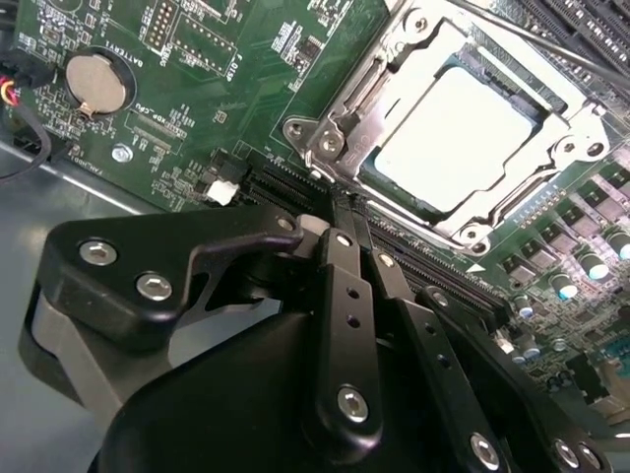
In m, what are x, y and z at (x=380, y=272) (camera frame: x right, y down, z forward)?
(0.020, 0.011, 0.117)

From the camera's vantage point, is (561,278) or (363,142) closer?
(363,142)

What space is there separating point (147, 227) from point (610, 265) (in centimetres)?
19.1

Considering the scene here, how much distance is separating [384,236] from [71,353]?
12.4cm

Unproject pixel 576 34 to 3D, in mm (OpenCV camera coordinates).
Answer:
(81, -61, 119)

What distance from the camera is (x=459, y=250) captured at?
0.171 metres

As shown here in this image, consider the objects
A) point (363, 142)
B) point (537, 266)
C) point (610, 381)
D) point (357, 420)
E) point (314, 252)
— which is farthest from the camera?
point (610, 381)

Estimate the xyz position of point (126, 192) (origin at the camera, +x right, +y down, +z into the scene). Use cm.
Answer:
(-7.8, -1.8, 16.3)

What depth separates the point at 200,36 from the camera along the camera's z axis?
4.99 inches

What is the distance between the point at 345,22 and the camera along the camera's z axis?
0.122 m

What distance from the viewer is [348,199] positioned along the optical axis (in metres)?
0.153

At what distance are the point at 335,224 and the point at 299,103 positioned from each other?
0.045 metres

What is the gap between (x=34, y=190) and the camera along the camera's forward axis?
143mm

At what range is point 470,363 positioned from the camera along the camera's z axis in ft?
0.332

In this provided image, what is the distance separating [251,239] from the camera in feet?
0.321

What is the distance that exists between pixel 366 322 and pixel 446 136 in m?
0.079

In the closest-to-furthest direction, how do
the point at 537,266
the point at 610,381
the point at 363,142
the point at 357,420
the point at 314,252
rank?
the point at 357,420 < the point at 314,252 < the point at 363,142 < the point at 537,266 < the point at 610,381

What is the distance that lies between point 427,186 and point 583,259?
8.4 cm

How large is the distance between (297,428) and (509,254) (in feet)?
0.468

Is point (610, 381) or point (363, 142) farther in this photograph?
point (610, 381)

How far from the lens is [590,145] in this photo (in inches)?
5.42

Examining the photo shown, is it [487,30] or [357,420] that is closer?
[357,420]

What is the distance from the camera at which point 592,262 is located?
16.4 centimetres
